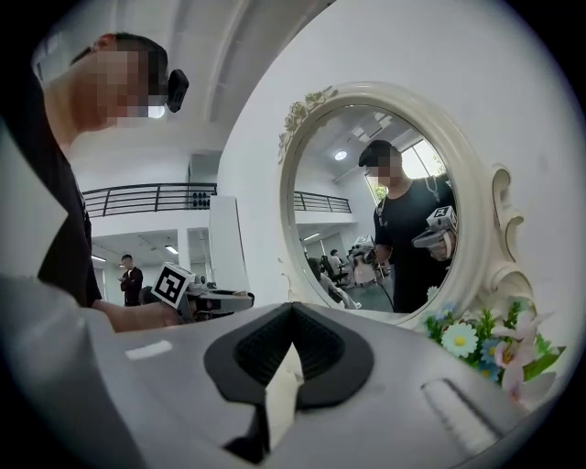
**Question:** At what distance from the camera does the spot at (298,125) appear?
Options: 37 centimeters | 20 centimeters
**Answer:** 37 centimeters

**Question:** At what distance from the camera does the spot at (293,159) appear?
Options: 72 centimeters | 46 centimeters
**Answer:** 46 centimeters

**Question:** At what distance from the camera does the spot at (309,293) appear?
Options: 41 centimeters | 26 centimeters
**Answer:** 41 centimeters

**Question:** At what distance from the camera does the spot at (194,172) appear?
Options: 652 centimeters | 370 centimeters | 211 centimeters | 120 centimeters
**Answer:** 370 centimeters

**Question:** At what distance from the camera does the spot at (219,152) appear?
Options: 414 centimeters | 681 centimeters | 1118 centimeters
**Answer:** 414 centimeters

